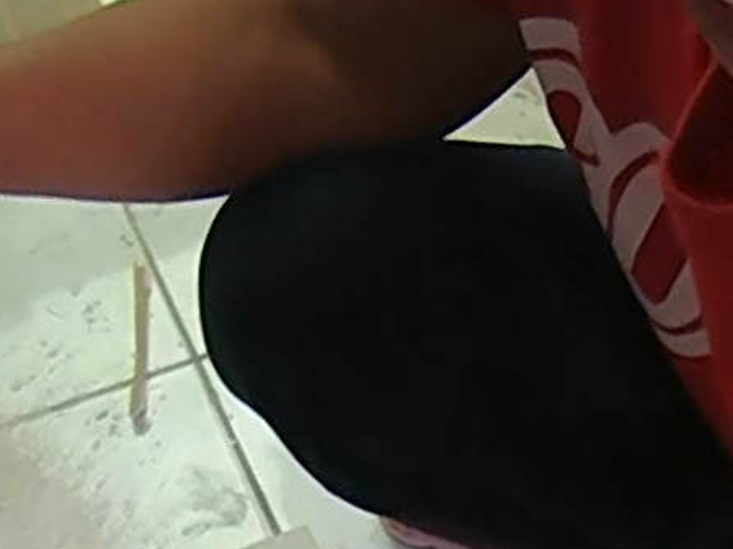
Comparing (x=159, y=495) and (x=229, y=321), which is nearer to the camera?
(x=229, y=321)

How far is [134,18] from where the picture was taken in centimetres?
42.8

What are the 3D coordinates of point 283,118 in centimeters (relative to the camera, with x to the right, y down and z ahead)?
(-3.5, -6.6, 43.4)

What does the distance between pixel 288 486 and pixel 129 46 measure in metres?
0.425

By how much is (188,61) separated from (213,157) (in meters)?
0.042

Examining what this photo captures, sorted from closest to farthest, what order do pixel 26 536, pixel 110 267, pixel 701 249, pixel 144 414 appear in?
pixel 701 249 → pixel 26 536 → pixel 144 414 → pixel 110 267

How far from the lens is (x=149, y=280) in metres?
0.912

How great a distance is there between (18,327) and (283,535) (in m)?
0.314

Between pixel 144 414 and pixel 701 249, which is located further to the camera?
pixel 144 414

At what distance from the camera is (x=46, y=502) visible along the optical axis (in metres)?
0.762

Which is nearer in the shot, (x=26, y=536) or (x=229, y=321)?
(x=229, y=321)

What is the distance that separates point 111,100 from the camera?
0.427 meters

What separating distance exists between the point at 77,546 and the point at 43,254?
324mm

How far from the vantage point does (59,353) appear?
86.4cm

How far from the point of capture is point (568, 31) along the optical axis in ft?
1.078

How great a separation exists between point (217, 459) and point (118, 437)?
8.3 cm

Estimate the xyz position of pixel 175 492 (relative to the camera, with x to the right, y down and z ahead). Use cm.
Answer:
(-14.4, 16.4, 77.2)

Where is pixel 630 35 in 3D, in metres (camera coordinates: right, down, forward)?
(0.075, -0.068, 0.297)

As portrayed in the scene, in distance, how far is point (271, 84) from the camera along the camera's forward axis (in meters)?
0.430

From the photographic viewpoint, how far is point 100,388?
84.2cm

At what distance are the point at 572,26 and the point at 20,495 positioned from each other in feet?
1.954

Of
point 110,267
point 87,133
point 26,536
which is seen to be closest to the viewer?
point 87,133

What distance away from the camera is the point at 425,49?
0.414 metres
